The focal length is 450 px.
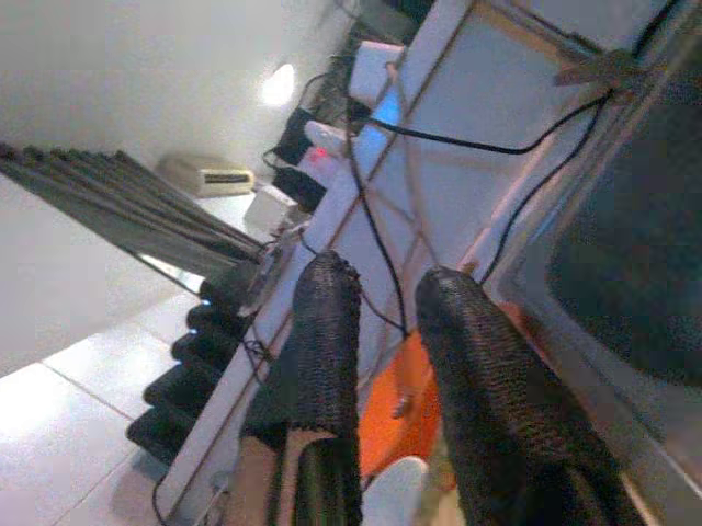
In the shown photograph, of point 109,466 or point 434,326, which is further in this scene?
point 109,466

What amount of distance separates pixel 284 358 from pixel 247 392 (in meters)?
0.602

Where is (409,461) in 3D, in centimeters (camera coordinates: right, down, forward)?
(3.0, 10.9, 24.3)

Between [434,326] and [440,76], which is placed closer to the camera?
[434,326]

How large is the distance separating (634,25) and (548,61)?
10.3 centimetres

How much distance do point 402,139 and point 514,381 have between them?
0.480 meters

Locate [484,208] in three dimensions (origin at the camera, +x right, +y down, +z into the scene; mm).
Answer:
(157, -68, 533)

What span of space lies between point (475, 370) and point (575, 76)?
455 mm

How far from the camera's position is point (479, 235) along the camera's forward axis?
542 millimetres

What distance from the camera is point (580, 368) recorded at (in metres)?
0.268

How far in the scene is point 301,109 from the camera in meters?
0.583

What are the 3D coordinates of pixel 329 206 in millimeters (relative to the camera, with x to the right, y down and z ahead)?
(-31, -72, 545)

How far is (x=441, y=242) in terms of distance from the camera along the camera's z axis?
1.788ft

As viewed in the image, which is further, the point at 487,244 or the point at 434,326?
the point at 487,244

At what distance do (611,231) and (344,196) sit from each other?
28.9 cm

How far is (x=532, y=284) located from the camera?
42.1 cm

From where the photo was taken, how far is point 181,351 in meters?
0.694

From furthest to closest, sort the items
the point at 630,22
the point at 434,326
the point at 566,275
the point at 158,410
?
1. the point at 158,410
2. the point at 630,22
3. the point at 566,275
4. the point at 434,326

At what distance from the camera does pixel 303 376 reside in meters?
0.065

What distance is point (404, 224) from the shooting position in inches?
21.19

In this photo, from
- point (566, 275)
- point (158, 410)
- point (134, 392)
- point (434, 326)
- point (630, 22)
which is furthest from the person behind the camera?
point (134, 392)

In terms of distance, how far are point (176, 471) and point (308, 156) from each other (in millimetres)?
517

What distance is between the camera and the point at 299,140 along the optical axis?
58.7cm
